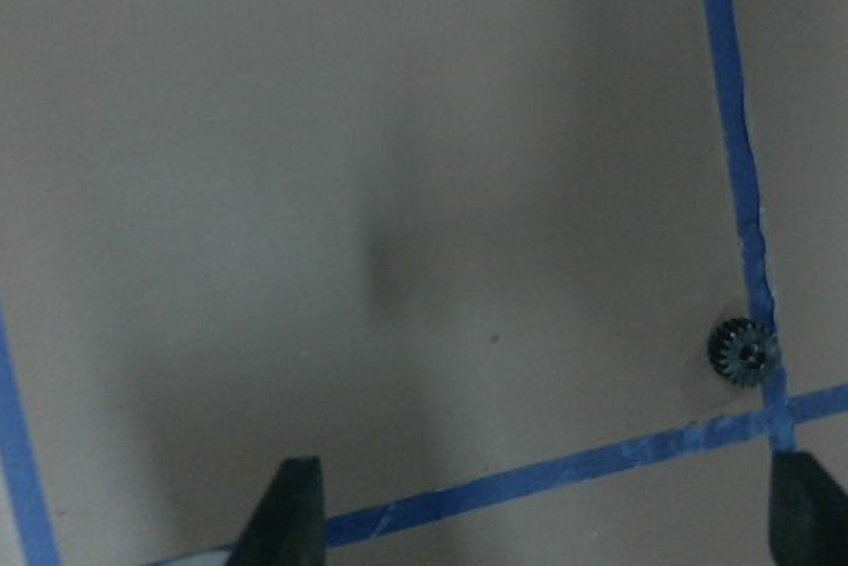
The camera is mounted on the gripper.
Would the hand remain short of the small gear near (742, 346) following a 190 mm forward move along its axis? nope
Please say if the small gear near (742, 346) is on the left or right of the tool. right
